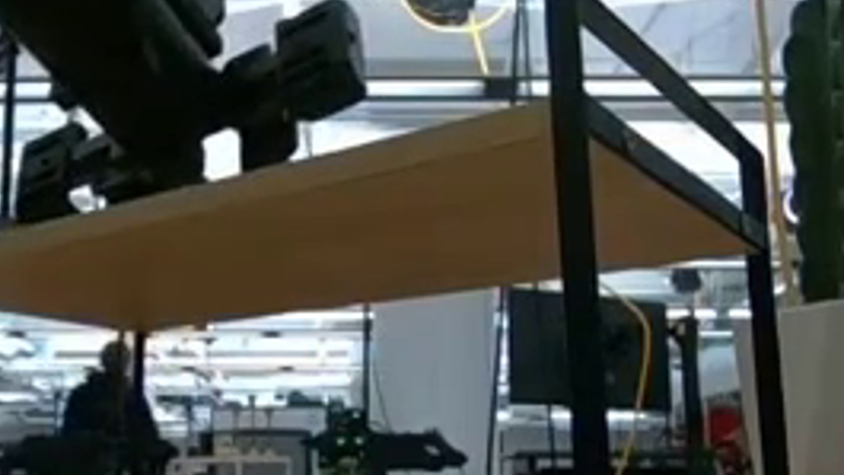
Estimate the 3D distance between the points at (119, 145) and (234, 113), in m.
0.05
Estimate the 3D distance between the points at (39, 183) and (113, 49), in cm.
9.9
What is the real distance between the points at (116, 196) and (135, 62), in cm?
9.1
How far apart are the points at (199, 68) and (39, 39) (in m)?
0.07
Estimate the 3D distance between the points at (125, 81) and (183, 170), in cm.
9.0
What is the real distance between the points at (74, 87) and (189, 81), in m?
0.05
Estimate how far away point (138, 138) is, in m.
0.46
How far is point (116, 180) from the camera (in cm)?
48.7
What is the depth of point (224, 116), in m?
0.47
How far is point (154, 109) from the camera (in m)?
0.45
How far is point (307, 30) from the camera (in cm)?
44.8
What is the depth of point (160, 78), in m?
0.44
